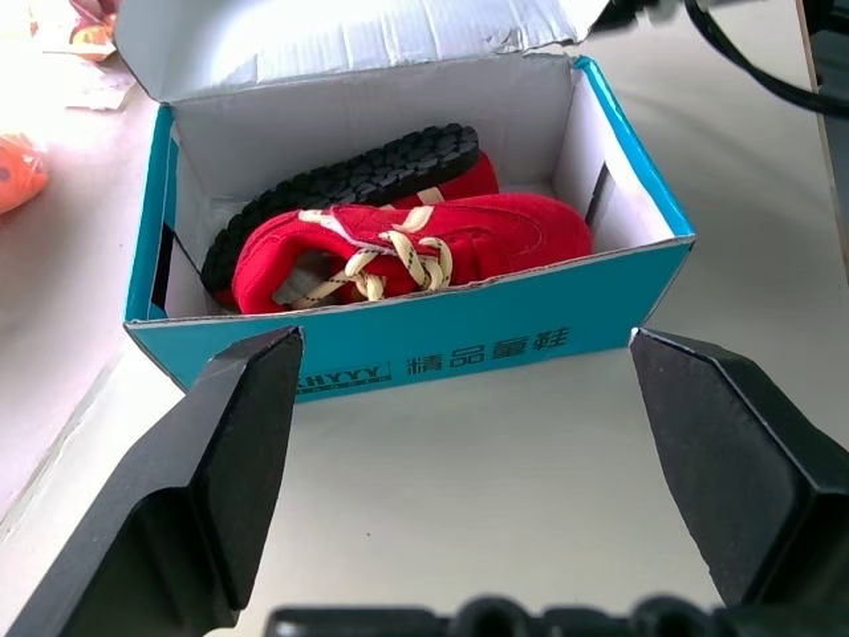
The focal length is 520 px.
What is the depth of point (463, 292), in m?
0.189
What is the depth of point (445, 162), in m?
0.247
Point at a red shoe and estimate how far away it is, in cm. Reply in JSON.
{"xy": [376, 252], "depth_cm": 20.1}
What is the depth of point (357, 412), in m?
0.244
